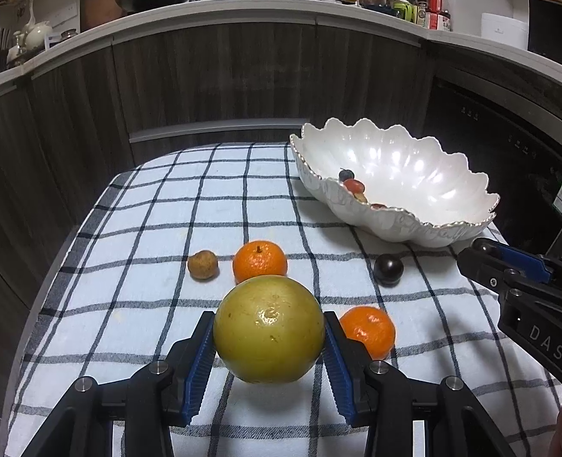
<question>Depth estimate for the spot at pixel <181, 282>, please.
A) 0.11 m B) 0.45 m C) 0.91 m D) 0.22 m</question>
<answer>D) 0.22 m</answer>
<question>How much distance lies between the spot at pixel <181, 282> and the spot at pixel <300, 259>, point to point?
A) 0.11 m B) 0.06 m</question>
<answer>A) 0.11 m</answer>
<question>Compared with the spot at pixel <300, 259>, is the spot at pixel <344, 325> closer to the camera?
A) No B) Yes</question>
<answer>B) Yes</answer>
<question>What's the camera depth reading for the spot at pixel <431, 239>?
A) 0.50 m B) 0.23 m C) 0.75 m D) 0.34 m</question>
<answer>B) 0.23 m</answer>
